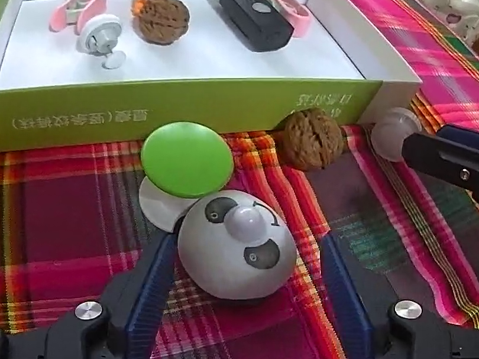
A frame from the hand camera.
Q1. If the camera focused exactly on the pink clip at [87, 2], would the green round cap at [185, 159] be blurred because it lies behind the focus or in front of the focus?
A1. in front of the focus

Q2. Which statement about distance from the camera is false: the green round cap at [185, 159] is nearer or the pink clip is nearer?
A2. the pink clip is nearer

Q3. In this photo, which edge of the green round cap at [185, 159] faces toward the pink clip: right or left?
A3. left

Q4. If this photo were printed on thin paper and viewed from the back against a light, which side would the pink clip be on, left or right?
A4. right

